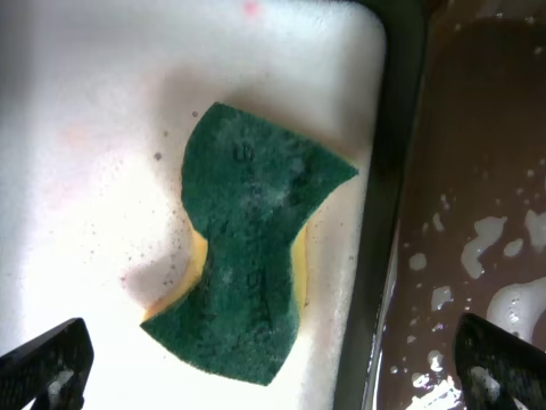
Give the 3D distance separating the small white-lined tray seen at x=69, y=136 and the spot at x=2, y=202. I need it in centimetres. The spot at x=2, y=202 lies at a distance from the small white-lined tray seen at x=69, y=136 of about 4.6 centimetres.
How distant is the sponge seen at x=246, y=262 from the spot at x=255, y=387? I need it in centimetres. The actual distance between the spot at x=255, y=387 and the sponge seen at x=246, y=262 is close to 8.0 centimetres.
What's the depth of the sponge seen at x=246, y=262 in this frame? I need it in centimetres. The range from the camera to the sponge seen at x=246, y=262 is 16.7 centimetres.
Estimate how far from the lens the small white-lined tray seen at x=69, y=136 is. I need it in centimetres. The camera sees the small white-lined tray seen at x=69, y=136 at a depth of 17.6 centimetres.
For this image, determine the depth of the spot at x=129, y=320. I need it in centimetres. The distance between the lens and the spot at x=129, y=320 is 19.0 centimetres.
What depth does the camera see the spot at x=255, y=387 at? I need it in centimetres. In camera coordinates, the spot at x=255, y=387 has a depth of 19.9 centimetres.
